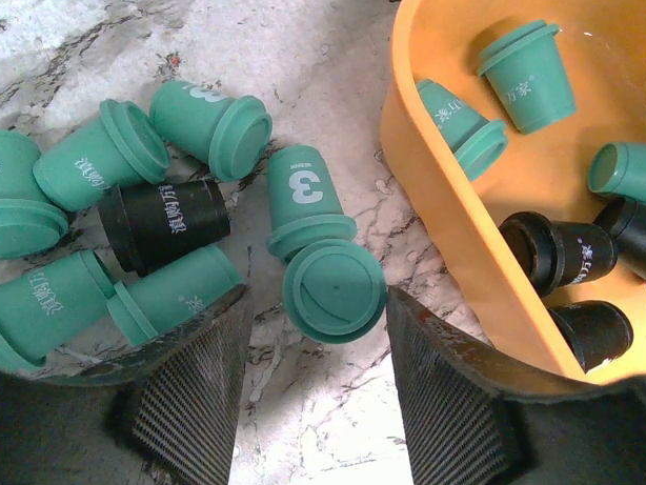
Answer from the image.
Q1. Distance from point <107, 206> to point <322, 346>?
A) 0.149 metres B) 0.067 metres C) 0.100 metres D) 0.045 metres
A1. C

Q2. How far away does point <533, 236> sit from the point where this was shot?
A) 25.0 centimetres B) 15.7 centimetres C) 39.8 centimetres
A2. B

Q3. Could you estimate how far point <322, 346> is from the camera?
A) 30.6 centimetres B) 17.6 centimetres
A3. B

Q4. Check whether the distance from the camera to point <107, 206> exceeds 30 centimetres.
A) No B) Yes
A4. A

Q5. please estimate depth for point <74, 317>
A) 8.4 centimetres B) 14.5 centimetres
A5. B

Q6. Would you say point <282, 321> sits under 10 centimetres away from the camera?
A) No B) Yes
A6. A

